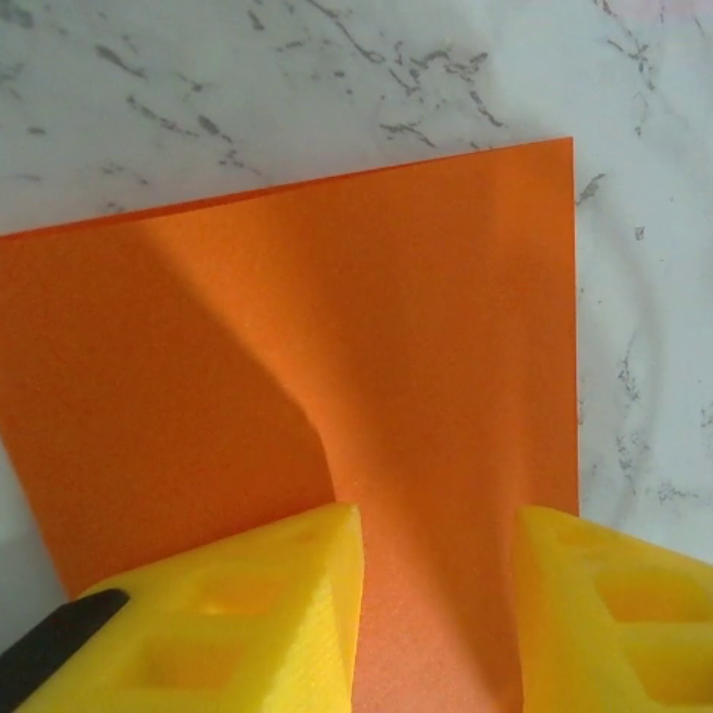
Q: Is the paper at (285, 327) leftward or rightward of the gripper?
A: Left
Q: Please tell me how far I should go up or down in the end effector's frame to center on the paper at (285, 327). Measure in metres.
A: 0.038 meters up
